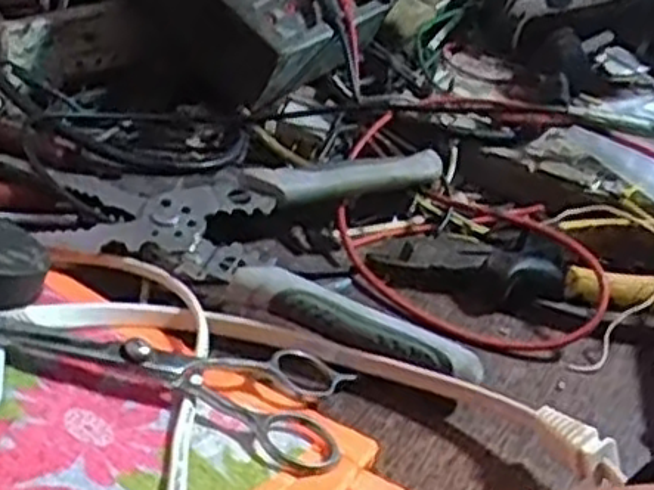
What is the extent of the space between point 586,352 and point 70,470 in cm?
22.1

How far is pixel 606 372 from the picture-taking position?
0.366 metres

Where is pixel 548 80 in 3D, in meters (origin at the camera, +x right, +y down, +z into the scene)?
(0.123, -0.091, 0.503)

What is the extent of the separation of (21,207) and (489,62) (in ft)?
0.985

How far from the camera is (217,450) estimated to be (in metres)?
0.283

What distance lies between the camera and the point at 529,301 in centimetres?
39.7

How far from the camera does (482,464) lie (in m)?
0.316

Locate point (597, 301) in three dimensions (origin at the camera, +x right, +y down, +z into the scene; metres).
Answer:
(0.115, 0.024, 0.387)

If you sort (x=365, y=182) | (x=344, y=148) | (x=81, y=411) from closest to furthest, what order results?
(x=81, y=411) → (x=365, y=182) → (x=344, y=148)

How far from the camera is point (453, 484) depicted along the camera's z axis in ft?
1.002

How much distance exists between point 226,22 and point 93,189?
12.6 cm

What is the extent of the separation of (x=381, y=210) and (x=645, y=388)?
0.145 m

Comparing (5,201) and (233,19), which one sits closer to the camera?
(5,201)

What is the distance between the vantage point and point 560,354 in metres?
0.370

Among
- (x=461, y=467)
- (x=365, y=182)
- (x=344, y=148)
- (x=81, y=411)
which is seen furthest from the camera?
(x=344, y=148)

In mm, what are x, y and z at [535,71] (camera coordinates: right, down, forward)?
(120, -100, 526)

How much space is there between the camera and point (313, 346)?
13.47 inches

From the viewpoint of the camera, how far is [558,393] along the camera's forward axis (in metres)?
0.355

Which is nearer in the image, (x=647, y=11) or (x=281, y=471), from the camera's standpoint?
(x=281, y=471)

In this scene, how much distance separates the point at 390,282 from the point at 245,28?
0.492 feet

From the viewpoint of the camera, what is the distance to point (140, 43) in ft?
1.680

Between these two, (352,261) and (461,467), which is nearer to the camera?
(461,467)

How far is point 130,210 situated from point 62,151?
0.076m
